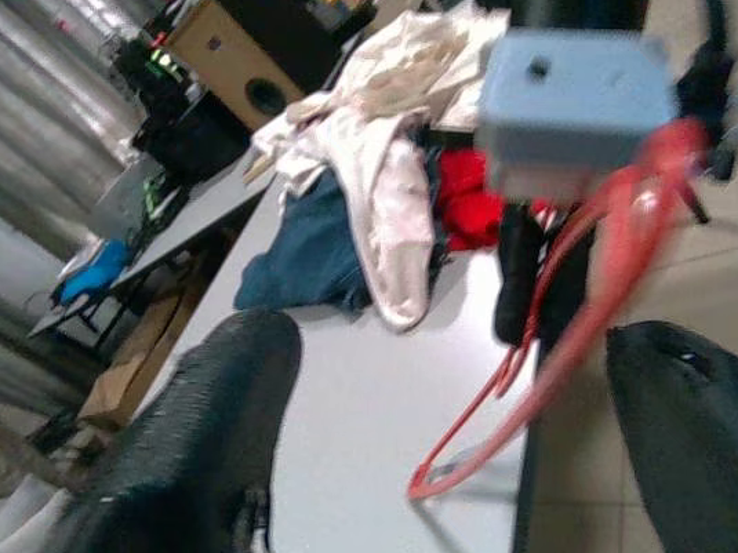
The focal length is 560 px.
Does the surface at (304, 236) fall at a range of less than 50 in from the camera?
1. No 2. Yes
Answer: 2. Yes
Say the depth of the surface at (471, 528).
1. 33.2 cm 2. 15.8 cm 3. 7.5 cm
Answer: 1. 33.2 cm
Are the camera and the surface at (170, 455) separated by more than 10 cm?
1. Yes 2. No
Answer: 2. No
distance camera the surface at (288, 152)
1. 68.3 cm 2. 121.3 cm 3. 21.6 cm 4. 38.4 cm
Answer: 1. 68.3 cm
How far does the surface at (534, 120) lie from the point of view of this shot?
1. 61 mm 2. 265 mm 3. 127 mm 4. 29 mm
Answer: 3. 127 mm
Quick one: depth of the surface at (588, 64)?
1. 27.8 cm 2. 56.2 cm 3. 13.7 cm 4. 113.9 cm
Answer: 3. 13.7 cm
